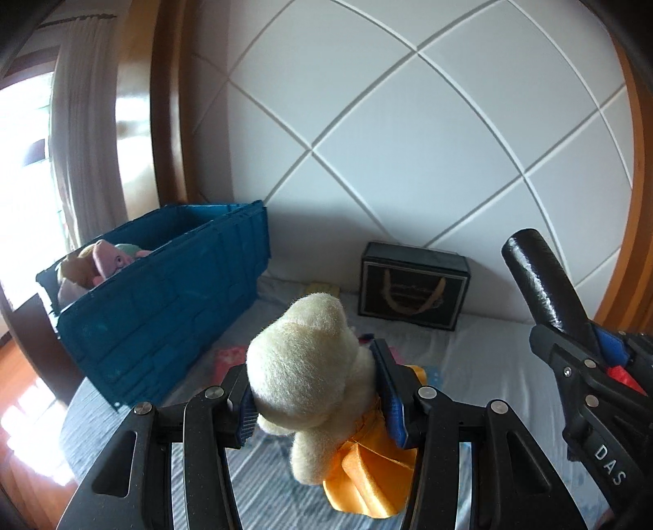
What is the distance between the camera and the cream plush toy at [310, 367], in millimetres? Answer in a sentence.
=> The camera sees the cream plush toy at [310, 367] at a depth of 83 mm.
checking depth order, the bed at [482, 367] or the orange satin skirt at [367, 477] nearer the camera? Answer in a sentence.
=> Looking at the bed at [482, 367] and the orange satin skirt at [367, 477], what sits nearer the lens is the orange satin skirt.
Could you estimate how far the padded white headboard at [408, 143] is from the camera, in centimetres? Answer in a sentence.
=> The z-distance from the camera to the padded white headboard at [408, 143] is 54.7 cm.
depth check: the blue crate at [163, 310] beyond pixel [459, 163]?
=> No.
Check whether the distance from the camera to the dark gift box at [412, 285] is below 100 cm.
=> Yes.
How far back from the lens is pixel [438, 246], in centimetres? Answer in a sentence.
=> The z-distance from the camera to pixel [438, 246] is 64.2 cm.
